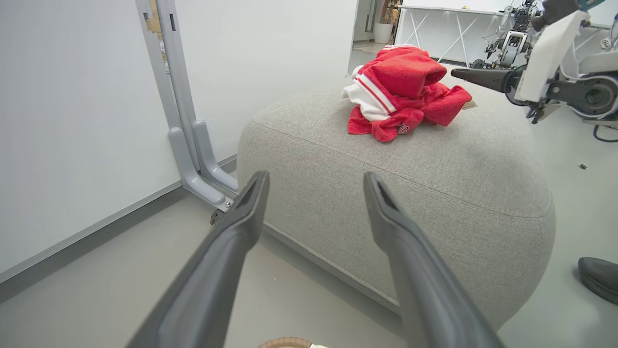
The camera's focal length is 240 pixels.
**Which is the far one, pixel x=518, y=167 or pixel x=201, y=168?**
Pixel x=201, y=168

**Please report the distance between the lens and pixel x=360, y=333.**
About 453 mm

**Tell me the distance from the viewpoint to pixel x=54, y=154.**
About 432 mm

